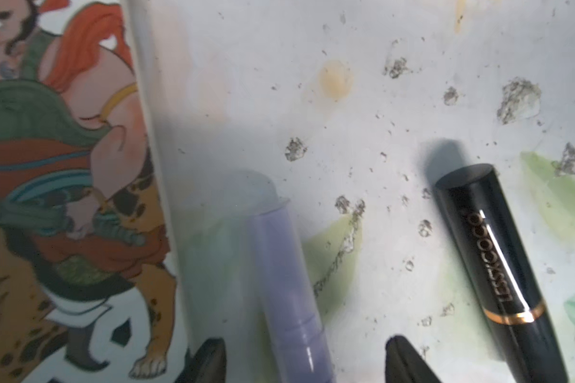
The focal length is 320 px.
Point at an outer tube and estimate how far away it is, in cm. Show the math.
Location: (476, 210)
Opposite edges: (476, 292), (532, 271)
Size in pixels = sqrt((532 - 476)**2 + (292 - 271)**2) = 60 px
Actual size ~ 2.0 cm
Distance from the camera = focal length * actual size / size in pixels = 320 * 2.0 / 60 = 10.7 cm
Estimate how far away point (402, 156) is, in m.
0.120
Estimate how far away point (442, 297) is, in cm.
12.4
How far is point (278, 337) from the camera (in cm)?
10.1
